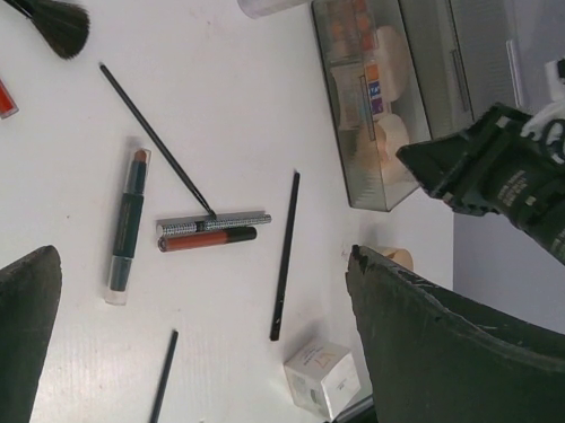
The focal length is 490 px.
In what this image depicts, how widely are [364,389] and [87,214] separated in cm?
44.6

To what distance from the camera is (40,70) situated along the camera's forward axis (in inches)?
12.26

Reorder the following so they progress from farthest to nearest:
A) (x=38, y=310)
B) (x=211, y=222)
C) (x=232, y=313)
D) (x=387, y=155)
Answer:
(x=387, y=155) > (x=232, y=313) > (x=211, y=222) > (x=38, y=310)

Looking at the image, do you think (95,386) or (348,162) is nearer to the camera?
(95,386)

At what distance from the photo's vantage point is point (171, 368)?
1.357ft

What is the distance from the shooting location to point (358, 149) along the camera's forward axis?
570mm

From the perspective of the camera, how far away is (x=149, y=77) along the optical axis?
14.91 inches

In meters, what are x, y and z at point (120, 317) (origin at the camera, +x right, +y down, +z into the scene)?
(-0.129, 0.085, 0.373)

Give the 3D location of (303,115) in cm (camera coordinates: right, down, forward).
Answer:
(2.1, -10.2, 52.3)

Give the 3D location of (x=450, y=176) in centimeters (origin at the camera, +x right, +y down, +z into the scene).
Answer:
(14.7, -3.2, 45.9)

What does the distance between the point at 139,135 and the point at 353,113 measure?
261 mm

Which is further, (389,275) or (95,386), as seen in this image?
(95,386)

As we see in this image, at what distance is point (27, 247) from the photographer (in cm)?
31.3

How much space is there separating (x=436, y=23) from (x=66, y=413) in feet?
1.707

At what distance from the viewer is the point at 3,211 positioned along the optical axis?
0.983 feet

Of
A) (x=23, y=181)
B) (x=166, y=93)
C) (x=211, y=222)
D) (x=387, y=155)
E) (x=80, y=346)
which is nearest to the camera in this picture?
(x=23, y=181)

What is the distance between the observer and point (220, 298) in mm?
452

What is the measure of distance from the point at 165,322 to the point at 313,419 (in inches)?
10.05

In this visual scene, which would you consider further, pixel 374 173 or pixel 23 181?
pixel 374 173

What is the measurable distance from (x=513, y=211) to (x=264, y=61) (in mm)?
255

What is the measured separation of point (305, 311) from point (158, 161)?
0.827ft

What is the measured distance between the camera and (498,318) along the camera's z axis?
9.6 centimetres

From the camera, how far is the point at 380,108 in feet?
1.829
